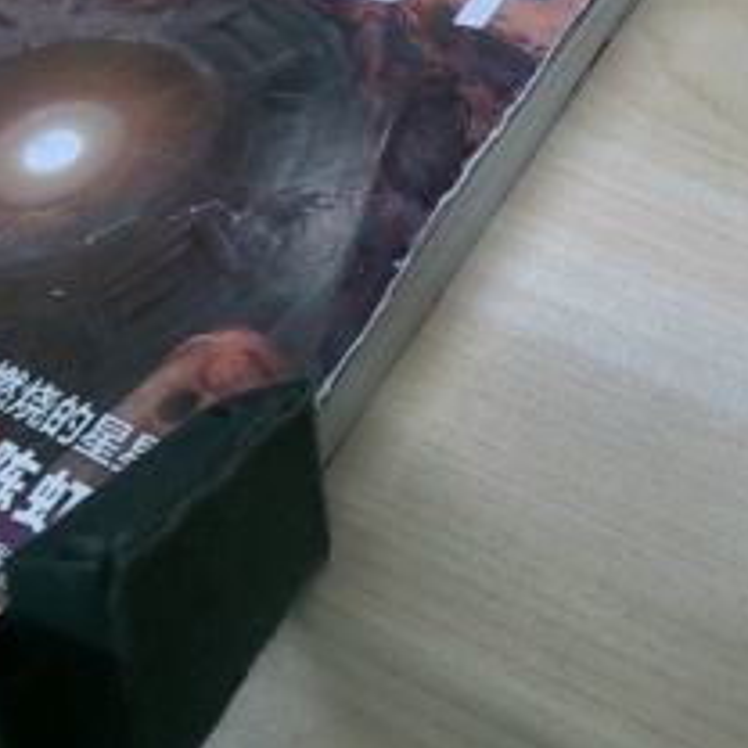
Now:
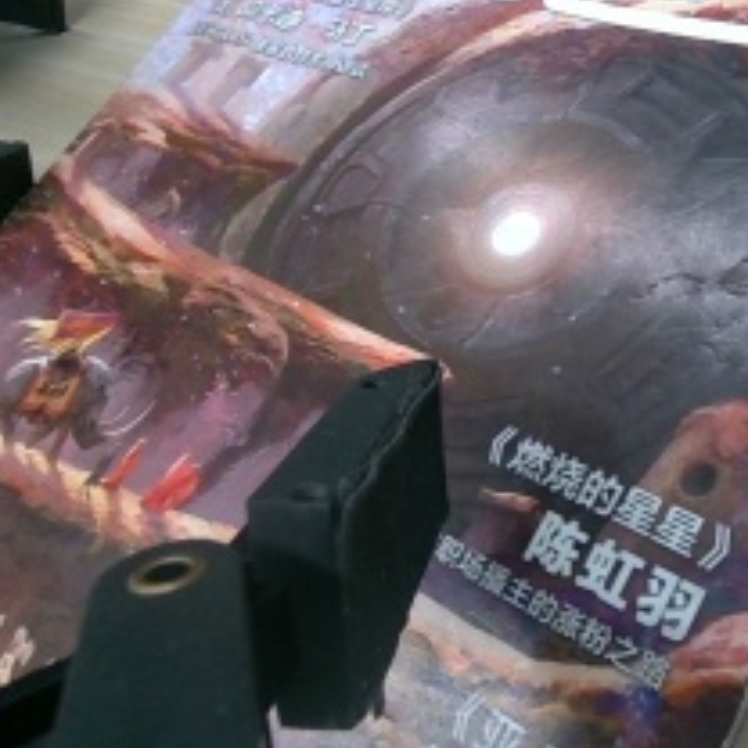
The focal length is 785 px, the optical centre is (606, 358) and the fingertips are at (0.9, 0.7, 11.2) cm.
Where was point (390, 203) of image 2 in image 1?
out of view
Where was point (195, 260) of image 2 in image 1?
out of view
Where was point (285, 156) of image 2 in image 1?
out of view
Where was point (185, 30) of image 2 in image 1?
out of view
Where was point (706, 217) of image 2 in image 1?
[257, 149]
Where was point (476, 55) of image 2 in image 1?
out of view
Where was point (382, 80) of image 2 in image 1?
out of view
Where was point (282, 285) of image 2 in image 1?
out of view
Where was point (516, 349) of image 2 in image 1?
[19, 268]
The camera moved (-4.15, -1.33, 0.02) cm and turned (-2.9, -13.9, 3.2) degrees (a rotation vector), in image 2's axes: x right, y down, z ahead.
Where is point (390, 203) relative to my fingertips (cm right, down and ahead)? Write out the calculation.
In image 1: out of view, so can't triangulate
Depth by eye: about 14.7 cm
Right of the camera = (x - centre x) * depth / focal length = (390 - 606) * 14.7 / 785 = -4.0 cm
Down from the camera = (y - centre y) * depth / focal length = (203 - 358) * 14.7 / 785 = -2.9 cm
Offset = (right, down, depth) - fingertips = (-4.0, -2.9, 14.7) - (0.9, 0.7, 11.2) = (-4.9, -3.6, 3.5) cm
Is that point where the fingertips would close? no
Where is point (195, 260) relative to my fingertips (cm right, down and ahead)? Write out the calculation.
In image 1: out of view, so can't triangulate
Depth by eye: about 15.3 cm
Right of the camera = (x - centre x) * depth / focal length = (195 - 606) * 15.3 / 785 = -8.0 cm
Down from the camera = (y - centre y) * depth / focal length = (260 - 358) * 15.3 / 785 = -1.9 cm
Offset = (right, down, depth) - fingertips = (-8.0, -1.9, 15.3) - (0.9, 0.7, 11.2) = (-8.9, -2.6, 4.1) cm
Is that point where the fingertips would close? no
